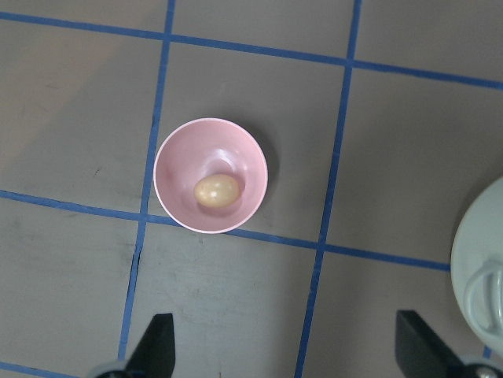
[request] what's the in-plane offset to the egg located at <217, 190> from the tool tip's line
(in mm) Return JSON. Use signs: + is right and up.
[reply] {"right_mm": -58, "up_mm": 26}
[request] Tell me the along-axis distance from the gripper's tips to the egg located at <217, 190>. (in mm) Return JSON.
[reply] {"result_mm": 294}
